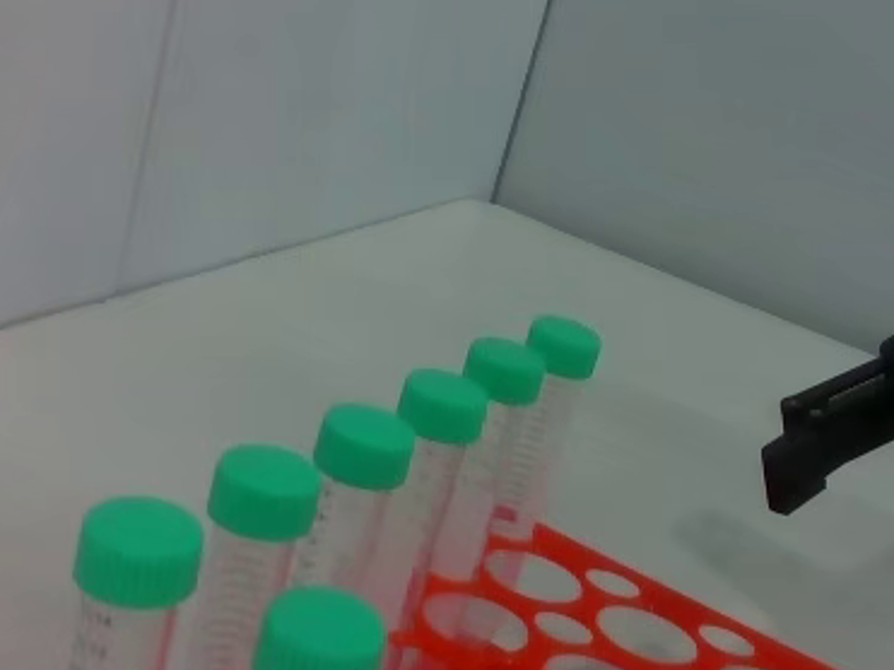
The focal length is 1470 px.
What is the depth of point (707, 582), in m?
0.560
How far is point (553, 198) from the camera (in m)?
1.006
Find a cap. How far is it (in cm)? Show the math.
Pixel: (140, 541)
Opposite edges: (81, 541), (199, 565)
Size in the image = sqrt((199 - 81)^2 + (565 - 541)^2) = 120 px
True size: about 1.9 cm
Distance = focal length * true size / size in the image = 1470 * 1.9 / 120 = 23.3 cm
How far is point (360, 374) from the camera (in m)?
0.646
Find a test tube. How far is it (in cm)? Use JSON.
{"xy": [324, 637], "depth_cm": 23.4}
